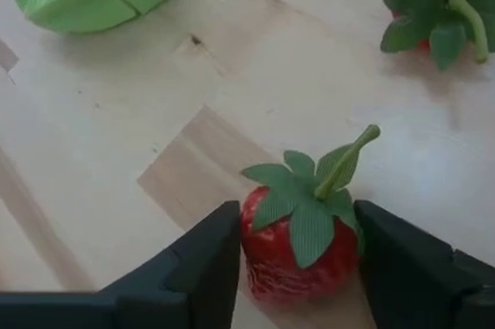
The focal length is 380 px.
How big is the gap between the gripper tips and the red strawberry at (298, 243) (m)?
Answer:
around 0.017 m
